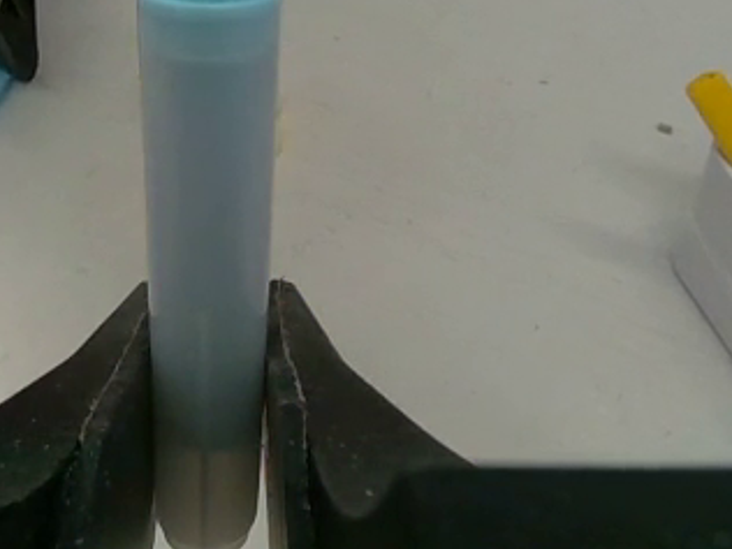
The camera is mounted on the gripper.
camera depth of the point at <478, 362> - 349 millimeters
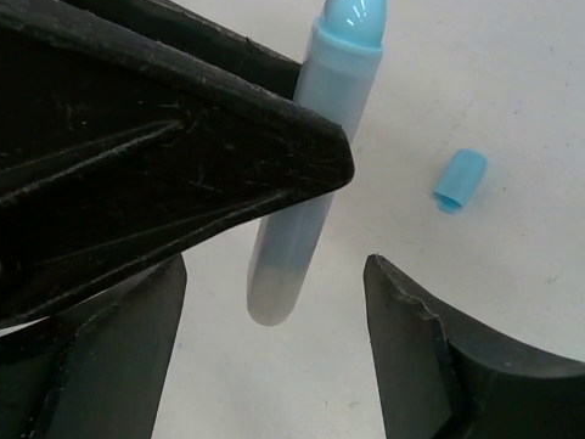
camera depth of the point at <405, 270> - 337 millimeters
